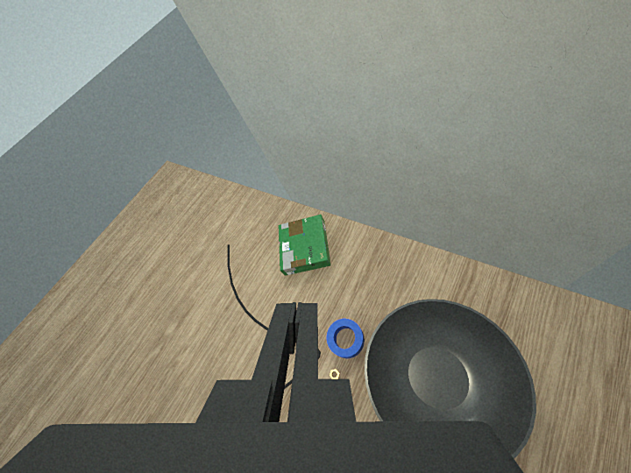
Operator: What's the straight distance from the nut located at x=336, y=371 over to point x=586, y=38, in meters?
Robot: The 3D distance between the nut located at x=336, y=371 and point x=586, y=38 comes to 0.591 m.
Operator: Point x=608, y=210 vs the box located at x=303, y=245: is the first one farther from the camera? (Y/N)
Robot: Y
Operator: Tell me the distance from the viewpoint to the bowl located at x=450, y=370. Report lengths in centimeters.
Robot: The bowl located at x=450, y=370 has a depth from the camera of 35.3 cm.
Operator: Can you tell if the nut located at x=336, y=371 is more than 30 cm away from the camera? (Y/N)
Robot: Y
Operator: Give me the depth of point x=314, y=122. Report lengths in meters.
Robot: The distance between the lens and point x=314, y=122 is 0.813 m.
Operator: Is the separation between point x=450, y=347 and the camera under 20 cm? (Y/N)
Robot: N
